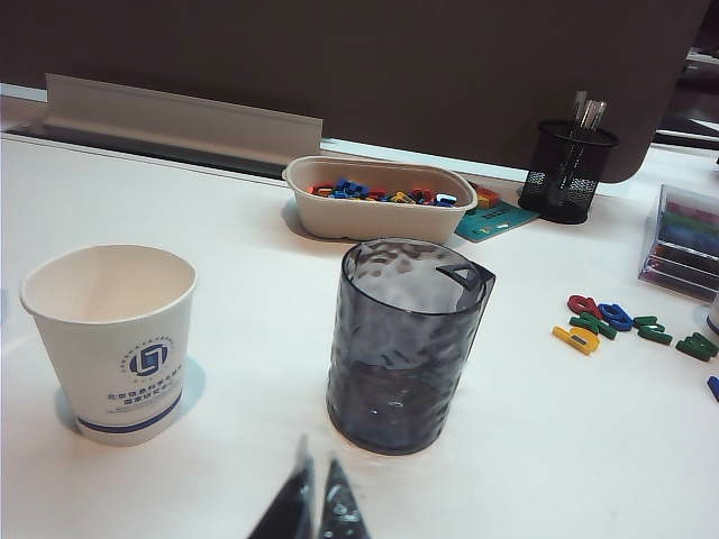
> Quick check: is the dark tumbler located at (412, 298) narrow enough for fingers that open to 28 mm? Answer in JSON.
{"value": false}
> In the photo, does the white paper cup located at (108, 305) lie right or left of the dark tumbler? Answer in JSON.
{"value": "left"}
